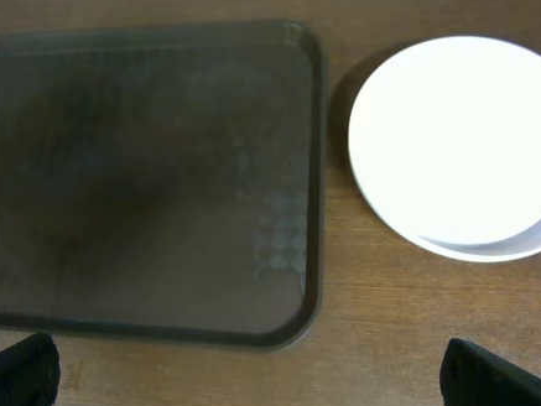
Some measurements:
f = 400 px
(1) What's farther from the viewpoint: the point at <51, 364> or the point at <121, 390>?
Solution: the point at <121, 390>
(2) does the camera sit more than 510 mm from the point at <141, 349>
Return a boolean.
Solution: false
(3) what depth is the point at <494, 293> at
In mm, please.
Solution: 307 mm
